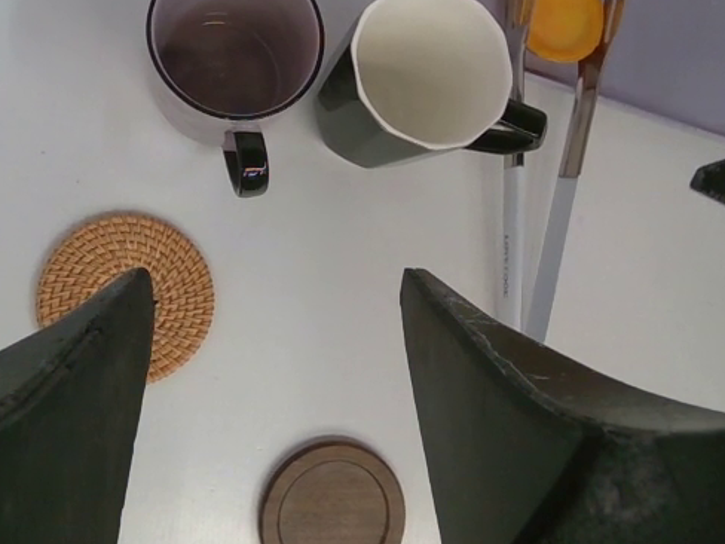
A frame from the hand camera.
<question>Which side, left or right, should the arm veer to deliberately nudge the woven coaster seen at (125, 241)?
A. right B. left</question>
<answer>B. left</answer>
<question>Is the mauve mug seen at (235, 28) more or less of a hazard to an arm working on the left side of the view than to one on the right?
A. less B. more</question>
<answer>B. more</answer>
